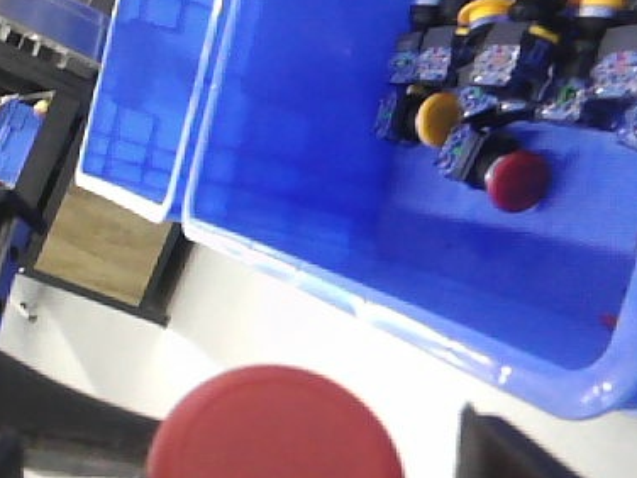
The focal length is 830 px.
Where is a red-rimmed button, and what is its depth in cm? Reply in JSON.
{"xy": [519, 178], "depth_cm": 48.3}
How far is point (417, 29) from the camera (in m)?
0.600
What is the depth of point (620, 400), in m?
0.233
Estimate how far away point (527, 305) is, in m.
0.472
